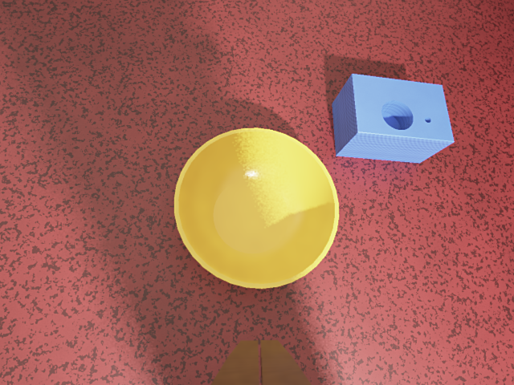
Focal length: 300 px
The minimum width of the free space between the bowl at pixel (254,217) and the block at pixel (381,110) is 4.5 cm.
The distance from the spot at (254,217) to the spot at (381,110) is 14.7 cm.
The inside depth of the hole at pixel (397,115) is 2.0 cm.
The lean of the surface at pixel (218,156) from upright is 25°.
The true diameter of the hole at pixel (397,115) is 3.0 cm.
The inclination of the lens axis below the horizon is 70°.
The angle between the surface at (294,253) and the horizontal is 52°.
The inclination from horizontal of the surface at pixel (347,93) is 90°.
